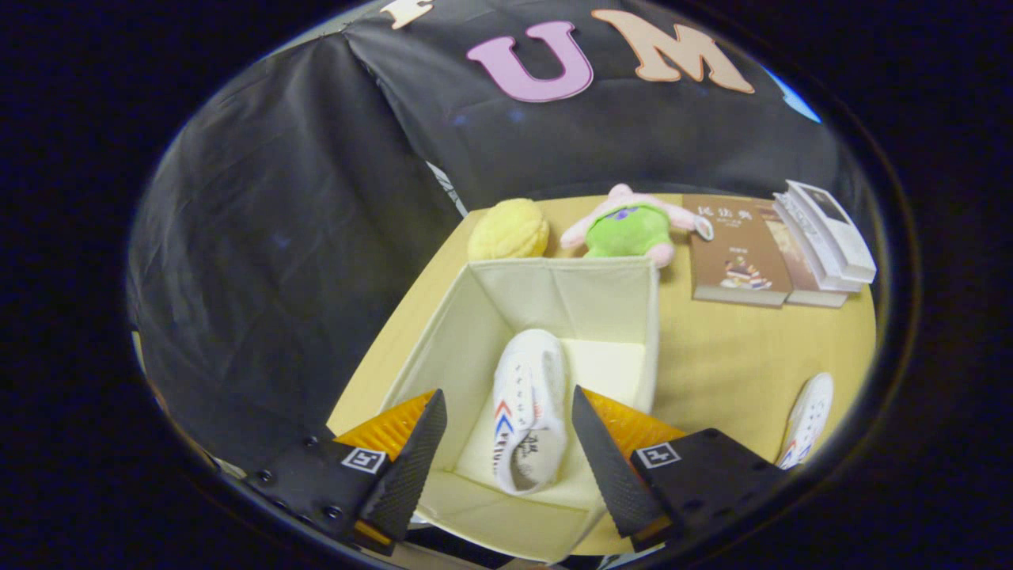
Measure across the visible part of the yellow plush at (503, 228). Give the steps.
Real size ≈ 15.0 cm
Edge pixels: (471, 231), (550, 226)
Size in the image = √((550 - 471)² + (231 - 226)²) = 79 px
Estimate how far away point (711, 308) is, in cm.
28.5
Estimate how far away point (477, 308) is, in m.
0.274
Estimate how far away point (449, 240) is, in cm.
72.6
